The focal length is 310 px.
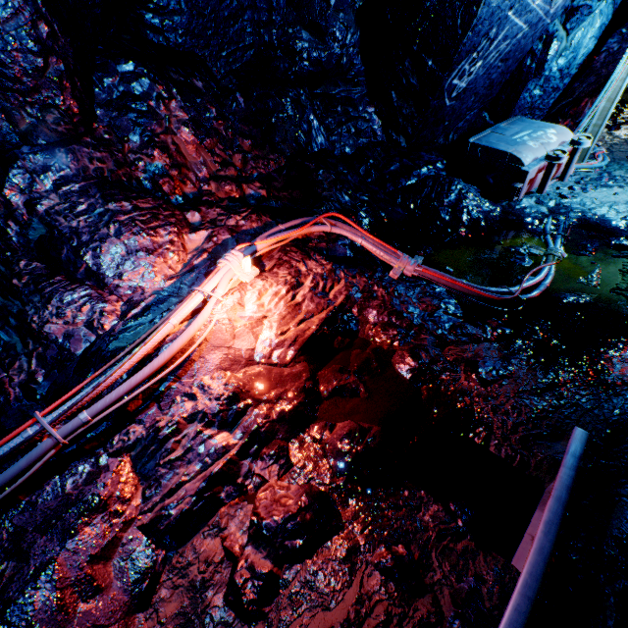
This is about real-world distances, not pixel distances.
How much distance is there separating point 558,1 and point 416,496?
6.56m

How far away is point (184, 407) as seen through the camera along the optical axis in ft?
7.75

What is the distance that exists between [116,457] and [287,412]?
1.19 m

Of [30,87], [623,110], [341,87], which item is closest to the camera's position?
[30,87]

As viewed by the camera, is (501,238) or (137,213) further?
(501,238)

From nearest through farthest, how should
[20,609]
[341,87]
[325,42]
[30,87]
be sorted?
1. [20,609]
2. [30,87]
3. [325,42]
4. [341,87]

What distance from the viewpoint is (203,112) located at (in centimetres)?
352

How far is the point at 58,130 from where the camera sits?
9.46 ft

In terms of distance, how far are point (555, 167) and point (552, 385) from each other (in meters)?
3.98

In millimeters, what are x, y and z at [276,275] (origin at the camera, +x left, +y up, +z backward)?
(376, 386, -3129)

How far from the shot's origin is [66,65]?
2.69 metres

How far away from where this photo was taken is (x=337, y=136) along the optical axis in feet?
16.3

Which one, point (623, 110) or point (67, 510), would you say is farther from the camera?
point (623, 110)

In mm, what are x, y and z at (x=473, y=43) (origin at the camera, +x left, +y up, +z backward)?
(-2126, 3605, -4188)

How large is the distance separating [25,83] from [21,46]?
269 millimetres

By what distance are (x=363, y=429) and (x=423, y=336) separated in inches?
45.3

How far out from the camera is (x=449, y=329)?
9.80 ft

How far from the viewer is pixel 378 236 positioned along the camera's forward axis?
4391mm

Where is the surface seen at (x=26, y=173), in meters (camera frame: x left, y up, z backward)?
(2.50, 1.23, -2.73)

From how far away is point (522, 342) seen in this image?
2.85m

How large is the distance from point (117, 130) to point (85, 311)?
1.95 meters

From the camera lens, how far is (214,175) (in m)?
3.83

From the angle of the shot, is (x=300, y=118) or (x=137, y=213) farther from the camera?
(x=300, y=118)
